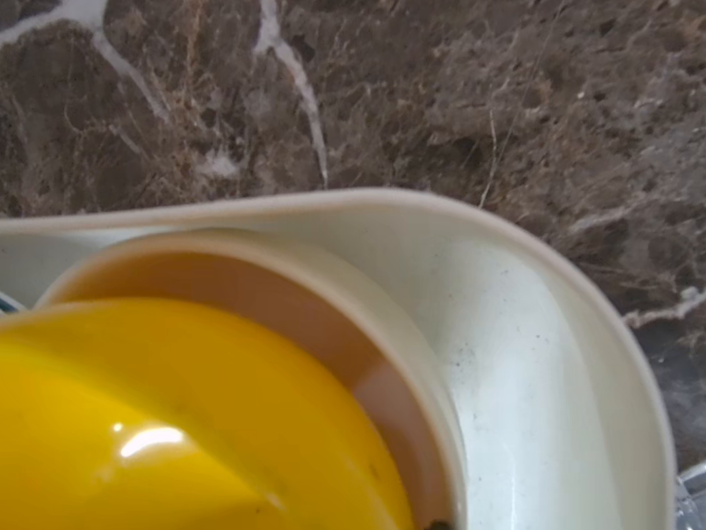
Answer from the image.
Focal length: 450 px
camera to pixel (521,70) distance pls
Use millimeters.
about 133 millimetres
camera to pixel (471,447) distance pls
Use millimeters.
about 152 millimetres
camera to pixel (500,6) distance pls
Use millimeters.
about 132 millimetres
